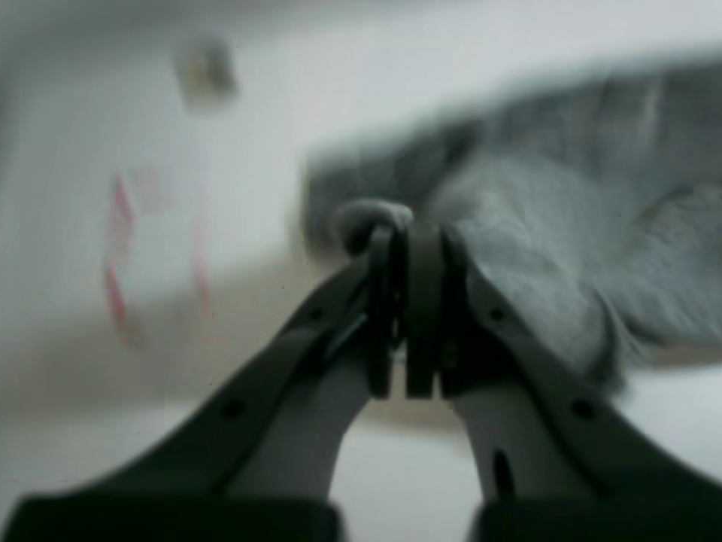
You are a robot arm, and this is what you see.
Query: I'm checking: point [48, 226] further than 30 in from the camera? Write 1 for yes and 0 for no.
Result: 0
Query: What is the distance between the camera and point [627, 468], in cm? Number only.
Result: 4.8
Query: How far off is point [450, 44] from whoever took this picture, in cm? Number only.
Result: 43.4
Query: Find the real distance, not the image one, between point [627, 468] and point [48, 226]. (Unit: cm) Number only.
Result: 51.4
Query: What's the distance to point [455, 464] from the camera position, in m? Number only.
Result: 0.280
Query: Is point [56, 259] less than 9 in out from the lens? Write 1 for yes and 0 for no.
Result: 0
